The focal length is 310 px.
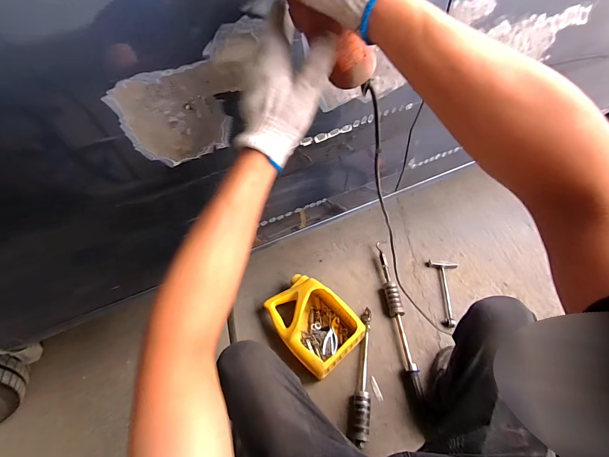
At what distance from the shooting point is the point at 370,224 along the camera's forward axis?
4.127 ft

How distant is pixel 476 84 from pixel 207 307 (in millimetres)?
298

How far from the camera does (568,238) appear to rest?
0.775ft

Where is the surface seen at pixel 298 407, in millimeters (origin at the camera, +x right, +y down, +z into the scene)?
(-10, 302, 525)

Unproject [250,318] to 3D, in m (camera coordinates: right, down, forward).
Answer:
(-0.181, 0.304, 1.047)

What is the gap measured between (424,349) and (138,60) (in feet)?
3.765

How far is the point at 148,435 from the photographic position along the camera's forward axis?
0.252m

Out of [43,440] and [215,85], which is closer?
[215,85]

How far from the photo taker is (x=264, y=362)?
541mm

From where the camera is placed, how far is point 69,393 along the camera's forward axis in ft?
3.247

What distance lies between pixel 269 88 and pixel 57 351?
1.161 m

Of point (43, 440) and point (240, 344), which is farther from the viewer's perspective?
point (43, 440)

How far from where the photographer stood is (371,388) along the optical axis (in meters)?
0.905

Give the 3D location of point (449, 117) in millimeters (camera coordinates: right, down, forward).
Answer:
(123, -94, 264)

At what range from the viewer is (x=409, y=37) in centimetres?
23.9

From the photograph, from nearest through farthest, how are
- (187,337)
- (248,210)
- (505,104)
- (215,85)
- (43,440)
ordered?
(505,104), (187,337), (248,210), (215,85), (43,440)

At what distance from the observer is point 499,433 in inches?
18.79

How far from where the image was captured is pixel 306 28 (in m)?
0.310

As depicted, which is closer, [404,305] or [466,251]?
[404,305]

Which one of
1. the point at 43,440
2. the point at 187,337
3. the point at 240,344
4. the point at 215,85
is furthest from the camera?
the point at 43,440

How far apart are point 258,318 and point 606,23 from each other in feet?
4.294

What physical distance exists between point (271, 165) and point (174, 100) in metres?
0.191

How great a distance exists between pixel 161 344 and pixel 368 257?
3.183ft
